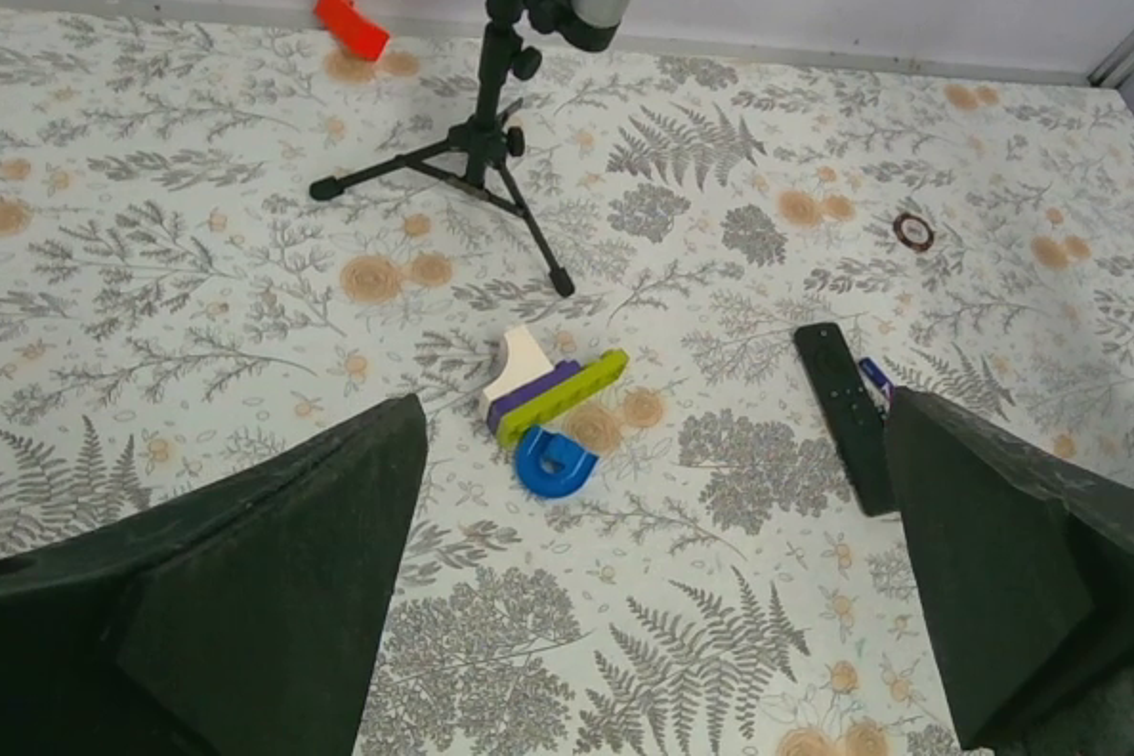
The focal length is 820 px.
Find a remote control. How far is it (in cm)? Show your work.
Pixel: (852, 413)
Endpoints: (816, 325), (891, 512)
Size in pixels = √((891 - 816)² + (512 - 325)²) = 201 px
True size ≈ 14.9 cm
Distance = focal length × true size / size in pixels = 820 × 14.9 / 201 = 60.8 cm
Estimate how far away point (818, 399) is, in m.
0.612
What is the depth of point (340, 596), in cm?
11.1
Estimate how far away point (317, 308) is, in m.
0.534
